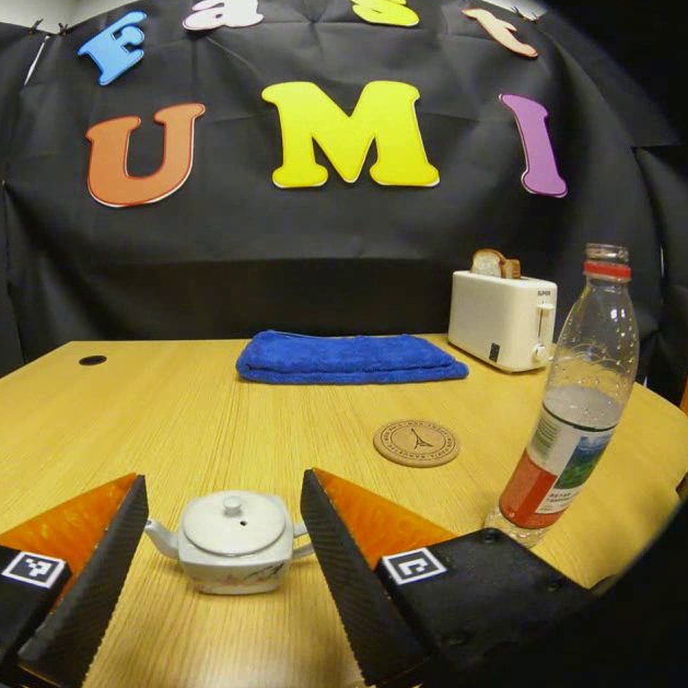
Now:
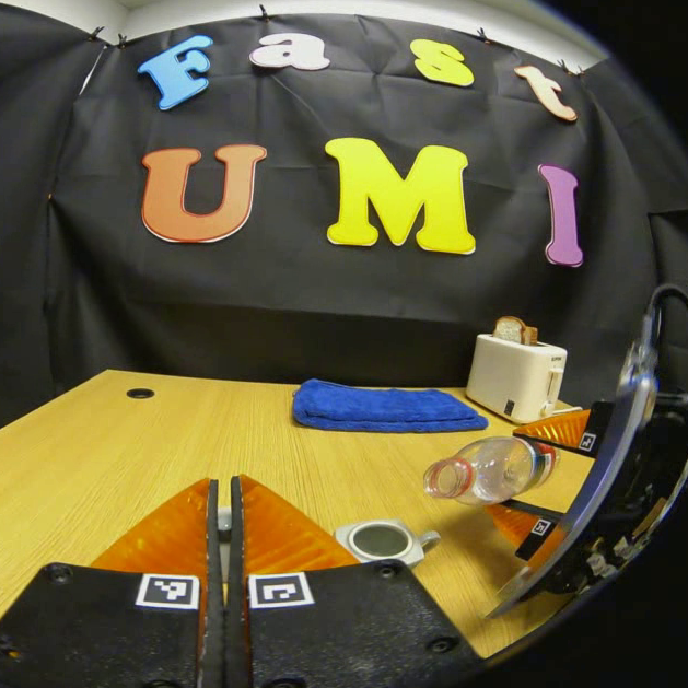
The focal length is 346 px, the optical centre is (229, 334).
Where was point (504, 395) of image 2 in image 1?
[488, 338]
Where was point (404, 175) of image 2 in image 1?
[349, 112]
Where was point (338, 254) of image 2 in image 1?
[287, 198]
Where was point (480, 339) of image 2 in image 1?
[456, 276]
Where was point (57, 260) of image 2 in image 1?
[16, 242]
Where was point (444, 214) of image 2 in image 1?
[399, 147]
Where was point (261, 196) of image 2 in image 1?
[202, 150]
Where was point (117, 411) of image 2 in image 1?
[63, 380]
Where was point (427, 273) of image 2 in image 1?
[387, 209]
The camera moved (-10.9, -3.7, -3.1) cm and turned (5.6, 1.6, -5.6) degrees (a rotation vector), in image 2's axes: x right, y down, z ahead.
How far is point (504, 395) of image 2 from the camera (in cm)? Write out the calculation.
Same point in image 1: (488, 338)
Lens distortion: too large to triangulate
Depth by eye ≈ 46.9 cm
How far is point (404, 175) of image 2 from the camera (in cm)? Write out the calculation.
Same point in image 1: (349, 112)
Lens distortion: too large to triangulate
Depth by eye ≈ 62.1 cm
